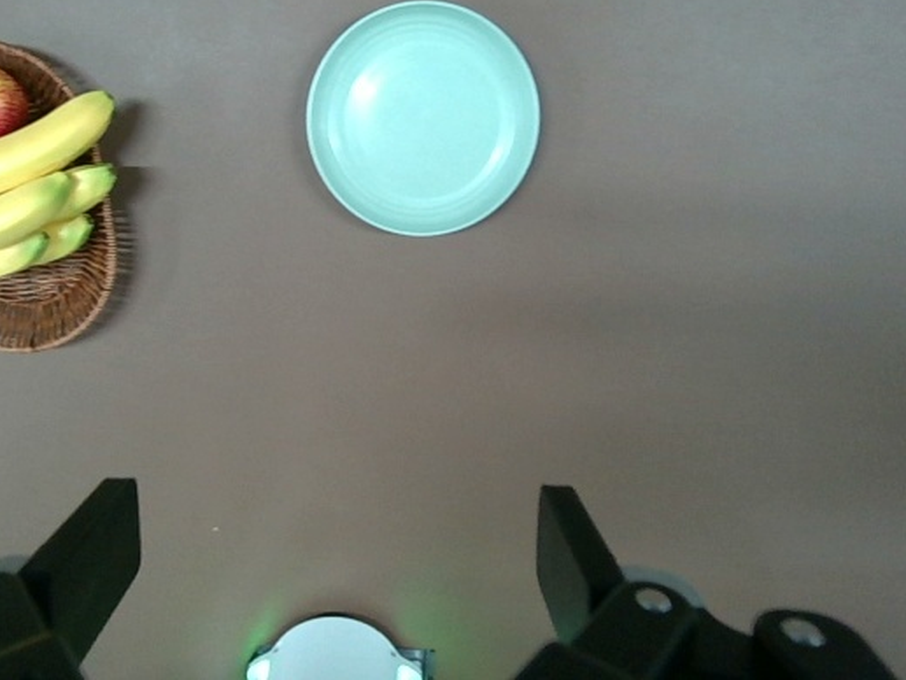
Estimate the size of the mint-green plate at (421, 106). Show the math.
True span ≈ 19.8 cm
Opposite edges: (423, 0), (423, 235)
Span in the image = 235 - 0 = 235 px
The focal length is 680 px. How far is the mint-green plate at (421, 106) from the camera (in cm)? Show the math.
Distance = focal length * true span / span in the image = 680 * 19.8 / 235 = 57.3 cm
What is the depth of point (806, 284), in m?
0.633
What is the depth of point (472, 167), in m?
0.607
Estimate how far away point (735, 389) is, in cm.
65.9
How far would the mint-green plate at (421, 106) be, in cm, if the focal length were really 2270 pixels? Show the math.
Distance = focal length * true span / span in the image = 2270 * 19.8 / 235 = 191.3 cm
